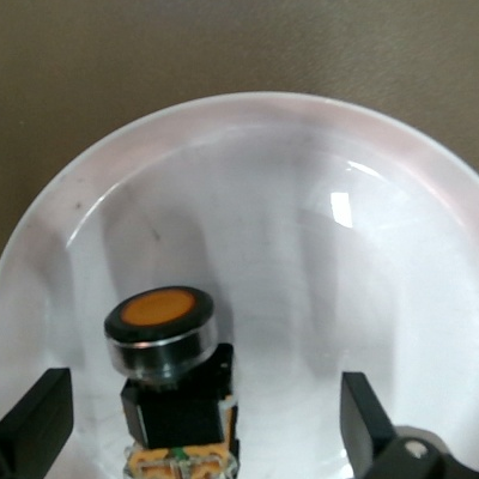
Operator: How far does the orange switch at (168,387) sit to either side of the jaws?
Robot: left: 11 mm
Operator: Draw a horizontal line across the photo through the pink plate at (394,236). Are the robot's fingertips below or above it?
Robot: below
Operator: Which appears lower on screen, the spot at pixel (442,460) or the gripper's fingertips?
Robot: the spot at pixel (442,460)
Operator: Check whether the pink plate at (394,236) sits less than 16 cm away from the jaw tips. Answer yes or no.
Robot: yes
